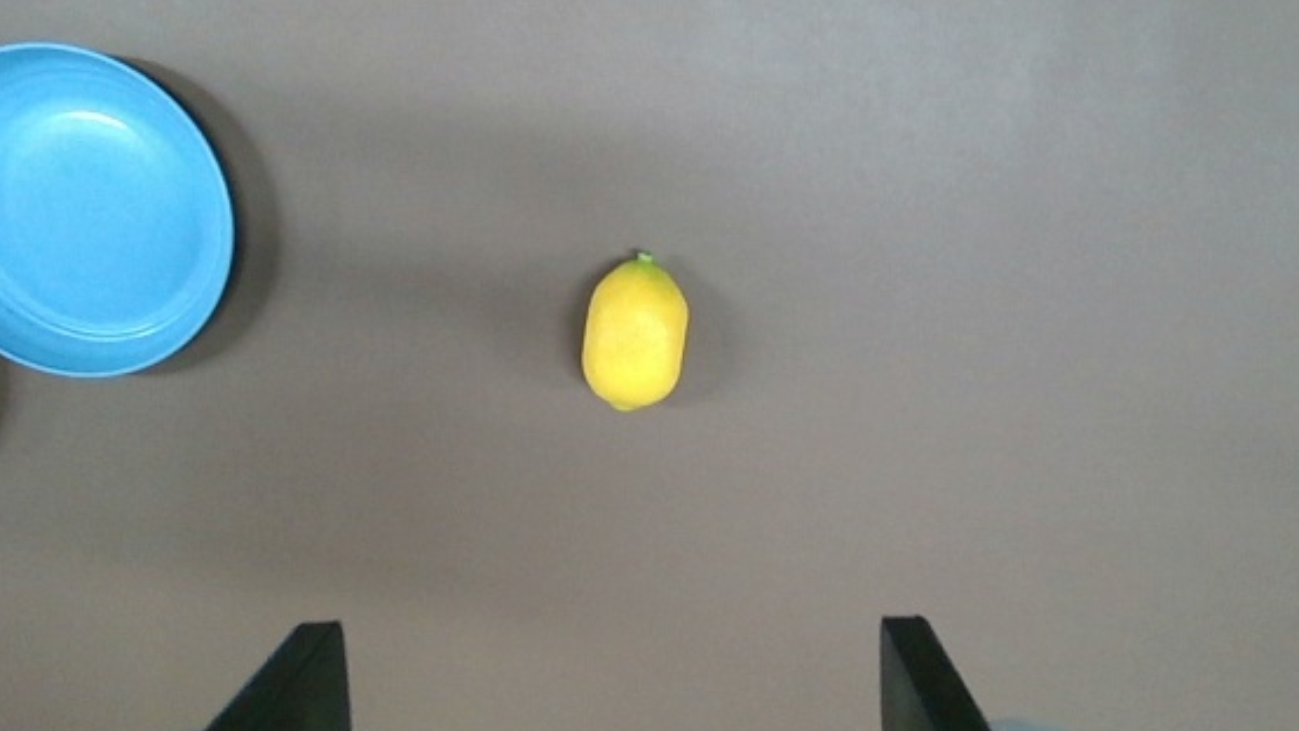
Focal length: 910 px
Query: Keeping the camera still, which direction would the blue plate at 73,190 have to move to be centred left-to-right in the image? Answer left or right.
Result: Right
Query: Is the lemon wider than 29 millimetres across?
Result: Yes
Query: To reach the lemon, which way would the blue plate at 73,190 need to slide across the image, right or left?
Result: Right
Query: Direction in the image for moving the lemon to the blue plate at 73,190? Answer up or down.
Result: Up
